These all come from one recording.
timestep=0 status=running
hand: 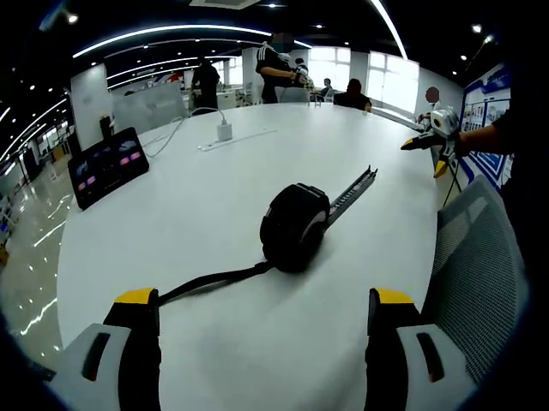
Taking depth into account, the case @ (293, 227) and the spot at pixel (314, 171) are 26 cm apart.
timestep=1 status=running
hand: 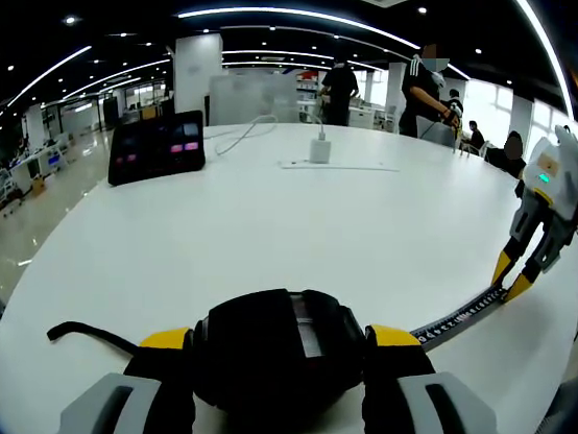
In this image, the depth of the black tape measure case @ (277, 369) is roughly 6 cm.
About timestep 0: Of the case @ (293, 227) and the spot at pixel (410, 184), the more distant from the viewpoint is the spot at pixel (410, 184).
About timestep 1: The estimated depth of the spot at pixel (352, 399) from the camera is 11 cm.
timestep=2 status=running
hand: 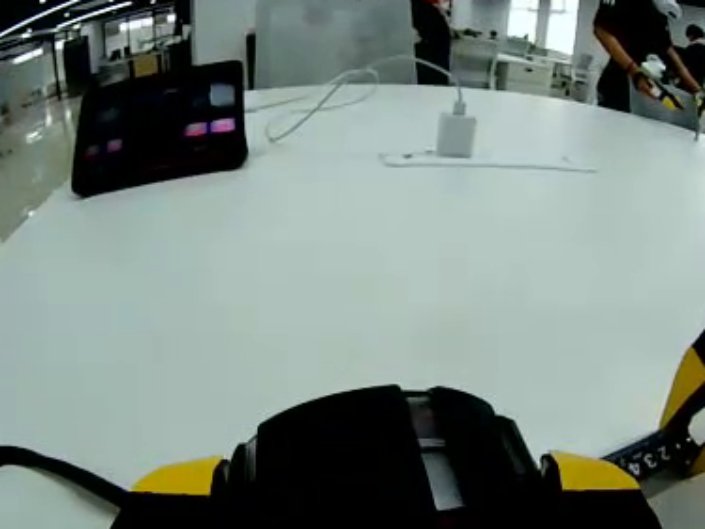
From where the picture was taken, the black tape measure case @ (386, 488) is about 7 cm away.
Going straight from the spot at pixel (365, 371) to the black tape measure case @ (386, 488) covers 13 cm.
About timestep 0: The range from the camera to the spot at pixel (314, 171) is 40 cm.
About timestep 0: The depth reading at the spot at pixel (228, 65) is 502 cm.
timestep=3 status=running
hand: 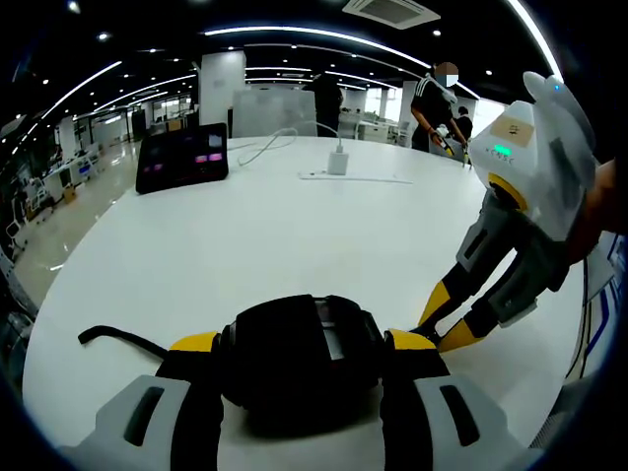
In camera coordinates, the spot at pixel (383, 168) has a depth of 60 cm.
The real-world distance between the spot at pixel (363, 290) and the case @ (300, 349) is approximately 15 cm.
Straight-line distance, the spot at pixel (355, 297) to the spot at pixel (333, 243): 9 cm.
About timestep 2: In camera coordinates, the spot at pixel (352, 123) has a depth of 63 cm.
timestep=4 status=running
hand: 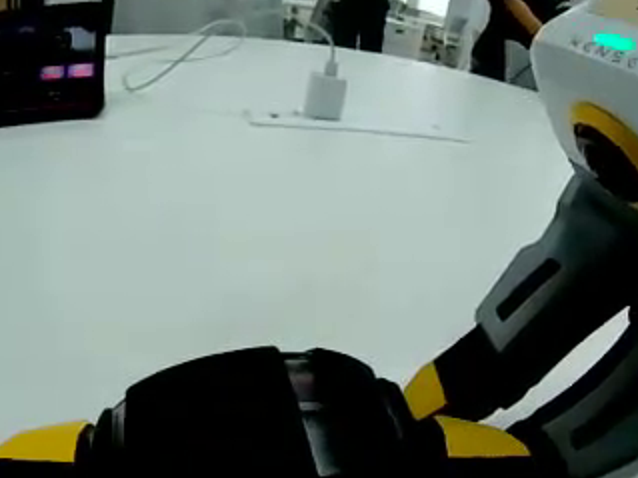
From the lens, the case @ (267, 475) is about 7 cm away.
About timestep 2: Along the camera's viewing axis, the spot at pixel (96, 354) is 21 cm out.
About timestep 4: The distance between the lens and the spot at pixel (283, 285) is 24 cm.
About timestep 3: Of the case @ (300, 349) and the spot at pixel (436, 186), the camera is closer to the case @ (300, 349).
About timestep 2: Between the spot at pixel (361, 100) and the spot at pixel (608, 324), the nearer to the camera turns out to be the spot at pixel (608, 324).
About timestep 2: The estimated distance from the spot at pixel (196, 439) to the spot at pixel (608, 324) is 26 cm.
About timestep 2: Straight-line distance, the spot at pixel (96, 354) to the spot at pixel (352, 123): 53 cm.
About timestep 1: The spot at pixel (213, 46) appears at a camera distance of 344 cm.
